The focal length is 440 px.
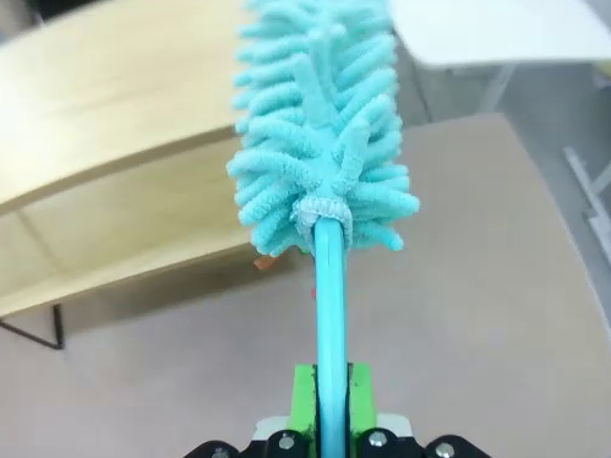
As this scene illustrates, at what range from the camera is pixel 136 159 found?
279 millimetres

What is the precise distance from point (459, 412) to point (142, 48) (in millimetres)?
541

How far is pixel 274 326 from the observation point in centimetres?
56.8

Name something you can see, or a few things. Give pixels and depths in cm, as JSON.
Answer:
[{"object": "turquoise fluffy duster", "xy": [317, 116], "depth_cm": 14.9}]

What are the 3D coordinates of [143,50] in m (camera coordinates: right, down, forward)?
(-0.127, -0.143, 0.316)

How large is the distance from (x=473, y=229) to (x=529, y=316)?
0.153 m

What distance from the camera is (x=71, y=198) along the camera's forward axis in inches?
18.53

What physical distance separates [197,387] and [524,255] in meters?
0.502

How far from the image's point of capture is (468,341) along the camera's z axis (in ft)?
1.821

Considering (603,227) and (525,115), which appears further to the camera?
(525,115)

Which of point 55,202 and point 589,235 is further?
point 589,235

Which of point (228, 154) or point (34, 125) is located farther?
point (228, 154)

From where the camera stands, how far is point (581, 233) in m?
1.551

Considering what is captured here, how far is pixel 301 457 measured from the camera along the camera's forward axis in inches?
3.77

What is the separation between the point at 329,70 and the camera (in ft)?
0.498

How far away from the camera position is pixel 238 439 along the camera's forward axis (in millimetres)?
507

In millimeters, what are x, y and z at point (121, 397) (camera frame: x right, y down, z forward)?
(-248, 222, 528)

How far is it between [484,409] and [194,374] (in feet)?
1.267
